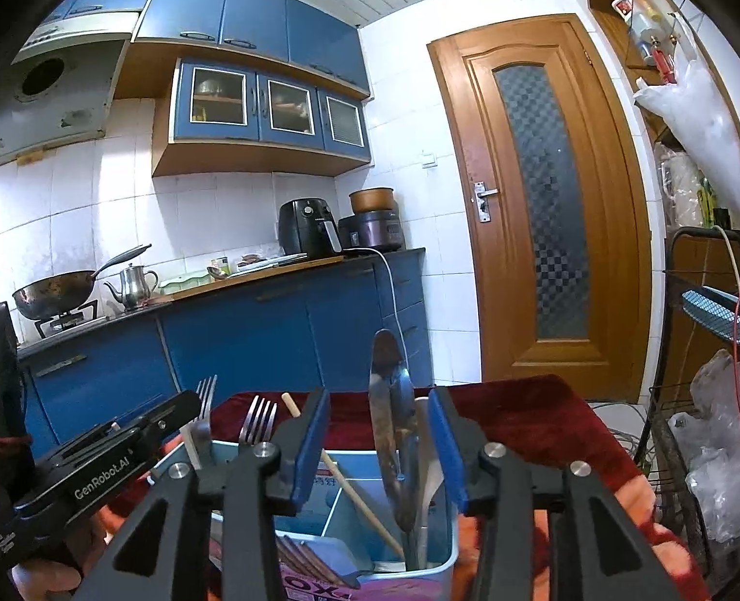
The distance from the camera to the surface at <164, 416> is 0.128 meters.
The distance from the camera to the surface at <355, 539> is 0.143 meters.
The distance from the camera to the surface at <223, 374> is 0.699 meters.
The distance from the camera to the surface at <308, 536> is 0.095 meters.
